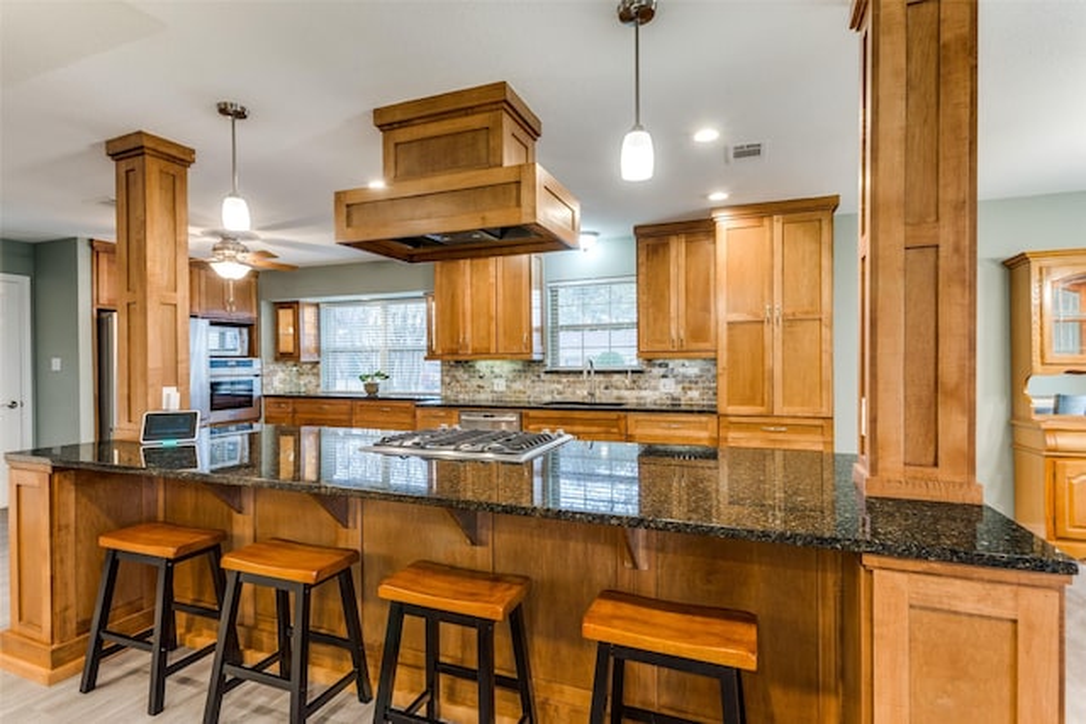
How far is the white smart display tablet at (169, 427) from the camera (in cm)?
249.8
